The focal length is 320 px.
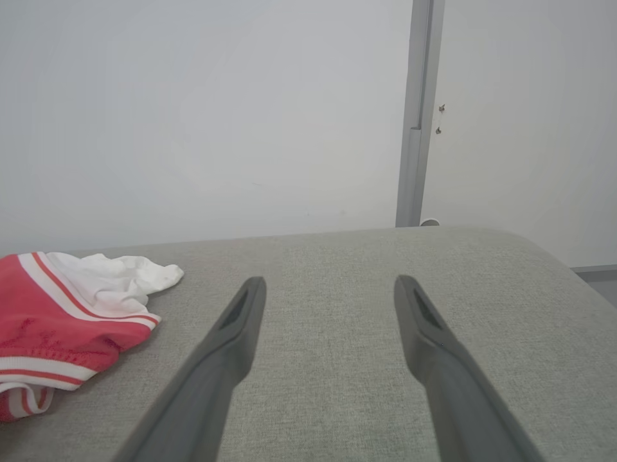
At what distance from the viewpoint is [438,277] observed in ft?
1.09

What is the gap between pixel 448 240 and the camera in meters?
0.41

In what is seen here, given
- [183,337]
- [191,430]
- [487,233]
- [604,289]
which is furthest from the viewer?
[604,289]

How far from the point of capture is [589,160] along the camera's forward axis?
24.29 inches

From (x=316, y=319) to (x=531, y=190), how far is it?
60.4cm

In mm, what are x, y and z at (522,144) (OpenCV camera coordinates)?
(414, -169, 592)

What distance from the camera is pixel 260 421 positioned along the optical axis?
0.677 feet

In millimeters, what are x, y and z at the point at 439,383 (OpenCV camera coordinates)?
(30, 35, 70)

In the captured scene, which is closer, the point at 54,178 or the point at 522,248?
the point at 522,248

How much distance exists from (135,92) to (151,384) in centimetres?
43.6

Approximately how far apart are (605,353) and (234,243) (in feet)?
1.27

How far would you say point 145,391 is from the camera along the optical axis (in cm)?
22.8

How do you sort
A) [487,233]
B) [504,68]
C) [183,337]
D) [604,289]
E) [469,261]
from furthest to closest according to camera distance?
1. [604,289]
2. [504,68]
3. [487,233]
4. [469,261]
5. [183,337]

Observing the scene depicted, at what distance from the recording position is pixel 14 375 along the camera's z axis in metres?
0.18

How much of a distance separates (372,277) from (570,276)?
22.7 cm

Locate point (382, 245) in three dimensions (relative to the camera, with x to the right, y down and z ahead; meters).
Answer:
(0.093, 0.018, 0.398)

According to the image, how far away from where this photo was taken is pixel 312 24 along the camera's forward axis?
46.5 centimetres

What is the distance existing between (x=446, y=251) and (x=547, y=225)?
1.545 feet

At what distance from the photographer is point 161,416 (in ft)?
0.21

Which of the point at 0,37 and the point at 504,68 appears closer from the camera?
the point at 0,37

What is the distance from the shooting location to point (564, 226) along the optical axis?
68.7 cm

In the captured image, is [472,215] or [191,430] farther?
[472,215]

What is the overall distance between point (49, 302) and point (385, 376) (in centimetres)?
25.2
